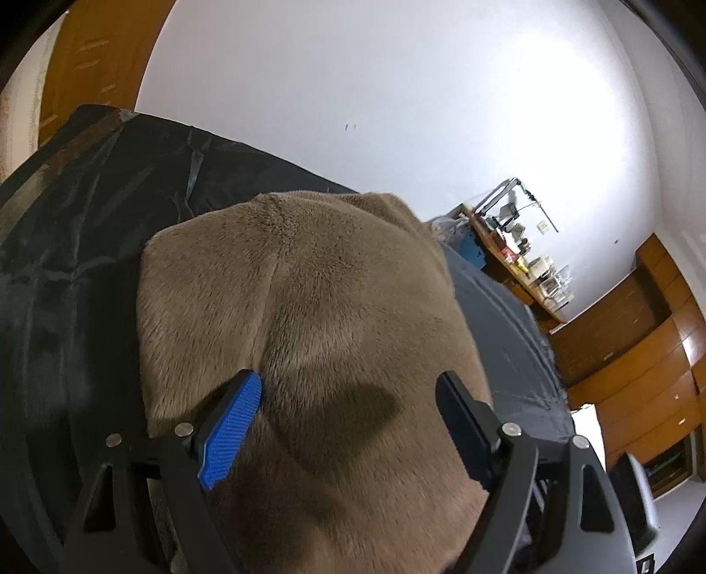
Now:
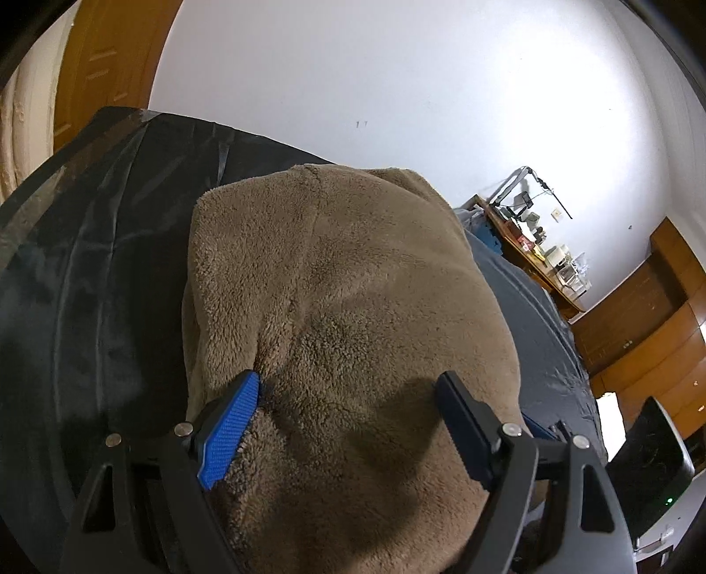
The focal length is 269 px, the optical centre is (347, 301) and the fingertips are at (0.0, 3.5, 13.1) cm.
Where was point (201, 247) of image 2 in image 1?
[148, 303]
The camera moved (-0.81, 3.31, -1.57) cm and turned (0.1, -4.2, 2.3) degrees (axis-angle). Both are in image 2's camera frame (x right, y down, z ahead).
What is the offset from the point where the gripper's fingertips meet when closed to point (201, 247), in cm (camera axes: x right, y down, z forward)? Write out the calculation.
Same point in image 1: (148, 303)
Lens distortion: too large to triangulate
Depth by eye ≈ 11.5 cm
Right of the camera ≈ -7.1 cm
Down from the camera ≈ -2.6 cm
Offset = (right, down, depth) − fingertips = (-7.1, -2.6, 11.5) − (0.0, 3.5, 13.1) = (-7.1, -6.1, -1.6) cm
Between the fingers? no
